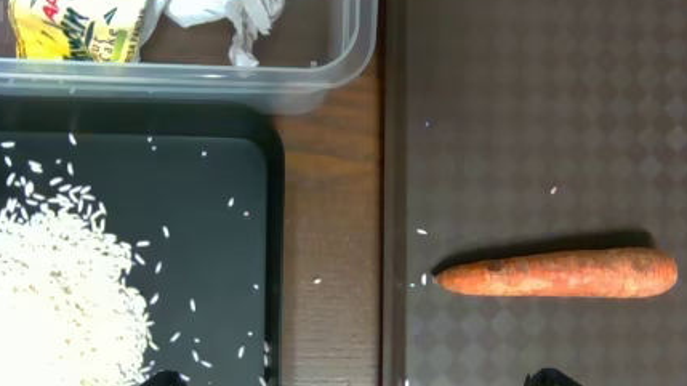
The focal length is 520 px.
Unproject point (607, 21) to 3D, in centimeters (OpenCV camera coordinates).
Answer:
(15.4, -9.9, 30.1)

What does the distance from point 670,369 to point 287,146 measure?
254 millimetres

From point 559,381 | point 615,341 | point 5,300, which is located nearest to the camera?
point 559,381

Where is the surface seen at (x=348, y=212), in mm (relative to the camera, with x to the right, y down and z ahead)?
(3, 11, 284)

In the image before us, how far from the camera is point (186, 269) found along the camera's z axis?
27.1 centimetres

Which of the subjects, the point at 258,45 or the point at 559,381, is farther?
the point at 258,45

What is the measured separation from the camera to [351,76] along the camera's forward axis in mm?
191

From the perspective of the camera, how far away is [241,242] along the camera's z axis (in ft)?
0.90

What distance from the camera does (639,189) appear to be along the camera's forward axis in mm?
297

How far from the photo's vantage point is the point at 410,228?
284 millimetres

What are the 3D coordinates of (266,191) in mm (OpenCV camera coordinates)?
(-41, -1, 278)

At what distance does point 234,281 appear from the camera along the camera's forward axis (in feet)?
0.90

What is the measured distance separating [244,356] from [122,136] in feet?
0.43

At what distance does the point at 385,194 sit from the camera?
0.28 metres

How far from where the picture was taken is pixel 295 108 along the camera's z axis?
27.5 cm

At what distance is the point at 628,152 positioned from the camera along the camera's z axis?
0.30 metres

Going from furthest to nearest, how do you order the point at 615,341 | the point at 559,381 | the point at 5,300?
the point at 615,341
the point at 5,300
the point at 559,381

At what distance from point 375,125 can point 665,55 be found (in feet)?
0.58

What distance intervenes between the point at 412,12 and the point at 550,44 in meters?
0.08

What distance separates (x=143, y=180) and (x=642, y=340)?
11.48 inches

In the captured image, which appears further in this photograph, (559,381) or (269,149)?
(269,149)

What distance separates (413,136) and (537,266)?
0.313 feet

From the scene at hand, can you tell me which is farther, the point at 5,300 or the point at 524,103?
the point at 524,103
